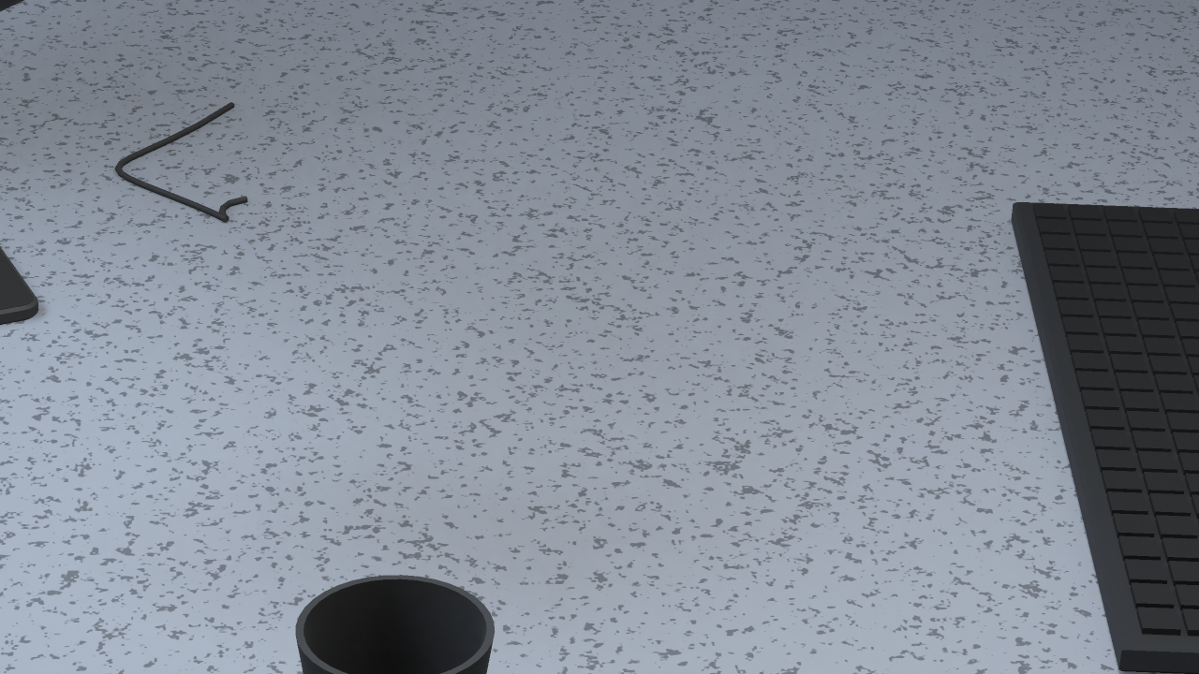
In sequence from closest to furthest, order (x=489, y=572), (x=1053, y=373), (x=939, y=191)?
(x=489, y=572) < (x=1053, y=373) < (x=939, y=191)

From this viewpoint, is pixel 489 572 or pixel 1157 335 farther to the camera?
pixel 1157 335

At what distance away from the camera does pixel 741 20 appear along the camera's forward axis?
1869 mm

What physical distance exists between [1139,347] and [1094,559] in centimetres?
18.5

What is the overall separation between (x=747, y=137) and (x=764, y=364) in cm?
27.6

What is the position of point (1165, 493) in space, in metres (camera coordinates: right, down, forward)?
(0.255, 0.071, 1.332)

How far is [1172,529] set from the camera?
4.280ft

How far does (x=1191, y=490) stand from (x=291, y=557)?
0.404 metres

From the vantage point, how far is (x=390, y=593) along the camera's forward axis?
3.739 ft

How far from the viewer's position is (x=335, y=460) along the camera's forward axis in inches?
53.84

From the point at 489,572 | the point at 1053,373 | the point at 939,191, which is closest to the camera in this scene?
the point at 489,572

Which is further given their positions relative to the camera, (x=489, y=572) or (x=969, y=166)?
(x=969, y=166)

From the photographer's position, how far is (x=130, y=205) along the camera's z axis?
1601 millimetres

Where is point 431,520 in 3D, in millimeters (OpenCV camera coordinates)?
(-75, 82, 1324)

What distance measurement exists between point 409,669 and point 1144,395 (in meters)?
0.437

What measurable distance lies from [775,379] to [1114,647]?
267 mm

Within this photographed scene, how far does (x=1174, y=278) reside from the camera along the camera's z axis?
152.5 centimetres

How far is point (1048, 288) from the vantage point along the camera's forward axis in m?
1.517

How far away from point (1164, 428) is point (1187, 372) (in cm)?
6.6

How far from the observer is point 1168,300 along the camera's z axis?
1.505 m

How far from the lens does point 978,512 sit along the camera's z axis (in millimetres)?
1345

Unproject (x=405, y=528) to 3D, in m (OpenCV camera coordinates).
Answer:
(-0.086, 0.085, 1.317)
